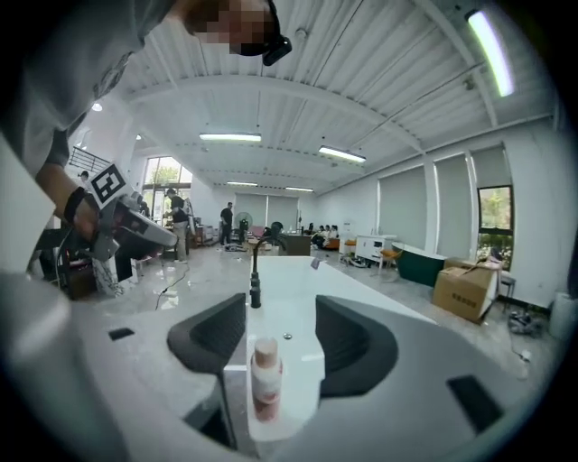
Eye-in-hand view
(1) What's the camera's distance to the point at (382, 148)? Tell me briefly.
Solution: In this image, the depth of the point at (382, 148) is roughly 248.1 cm.
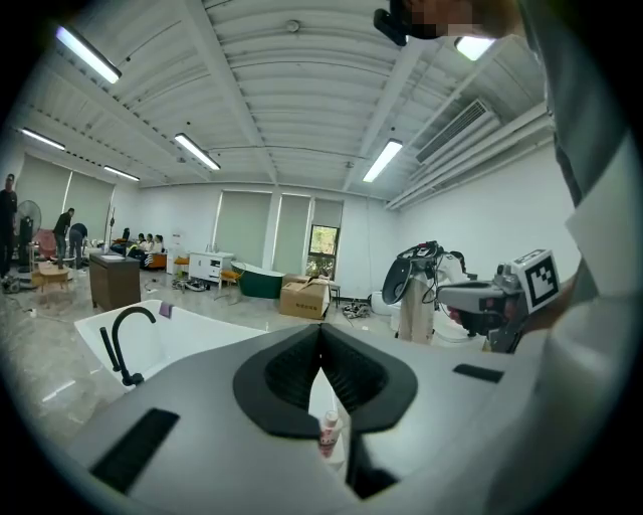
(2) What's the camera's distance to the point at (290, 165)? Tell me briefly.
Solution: In this image, the depth of the point at (290, 165) is roughly 288.1 cm.
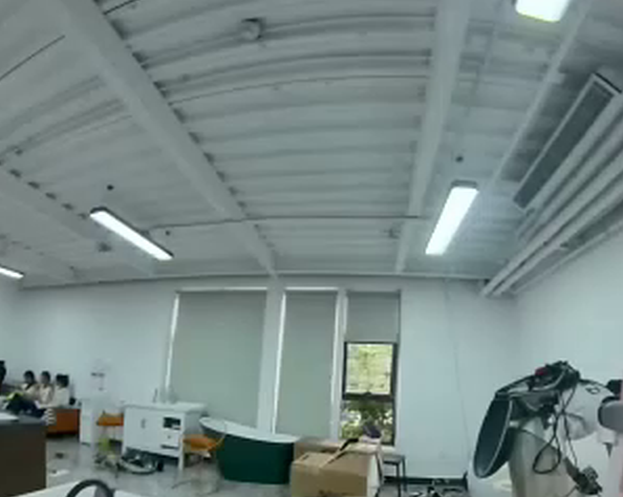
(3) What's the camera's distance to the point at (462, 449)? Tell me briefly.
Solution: In this image, the depth of the point at (462, 449) is roughly 303.4 cm.
